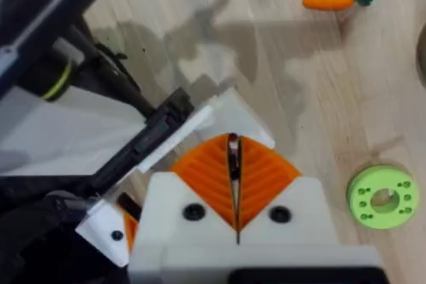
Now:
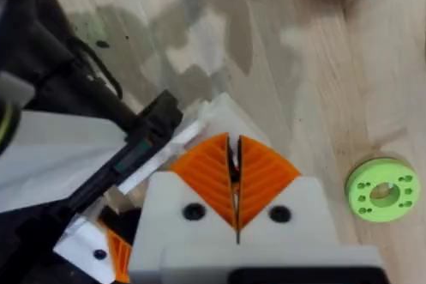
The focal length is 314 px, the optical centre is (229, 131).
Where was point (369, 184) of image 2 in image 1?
[369, 189]
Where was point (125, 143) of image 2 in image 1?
[144, 126]
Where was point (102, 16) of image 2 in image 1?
[122, 31]
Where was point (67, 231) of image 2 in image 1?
[89, 211]
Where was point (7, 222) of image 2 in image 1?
[16, 239]
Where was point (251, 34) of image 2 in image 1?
[256, 47]
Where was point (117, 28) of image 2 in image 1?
[135, 42]
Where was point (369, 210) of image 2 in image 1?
[371, 216]
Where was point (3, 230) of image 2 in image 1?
[11, 247]
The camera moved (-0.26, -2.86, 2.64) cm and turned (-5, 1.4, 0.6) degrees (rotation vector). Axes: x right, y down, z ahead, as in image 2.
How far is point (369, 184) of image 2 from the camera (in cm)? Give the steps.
In image 1: (369, 189)
Lens distortion: small
Corrected for the turn = (369, 189) rotated by (5, -1.4, -0.6) degrees = (359, 159)
Shift in y = 159 - 184 = -25 px
Pixels from centre = 159 - 131 = 28 px
Depth = (focal length * move down - pixels from centre * move ahead) / shift = (314 * (-2.86) - 28 * 2.64) / (-25) = (-898.04 - 73.92) / (-25) = -971.96 / (-25) = 38.9 cm
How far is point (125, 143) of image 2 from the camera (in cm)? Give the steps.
In image 1: (144, 126)
Lens distortion: small
Corrected for the turn = (144, 126) rotated by (5, -1.4, -0.6) degrees = (135, 99)
Shift in y = 99 - 143 = -44 px
Pixels from centre = 99 - 131 = -32 px
Depth = (focal length * move down - pixels from centre * move ahead) / shift = (314 * (-2.86) - (-32) * 2.64) / (-44) = (-898.04 - (-84.48)) / (-44) = -813.56 / (-44) = 18.5 cm
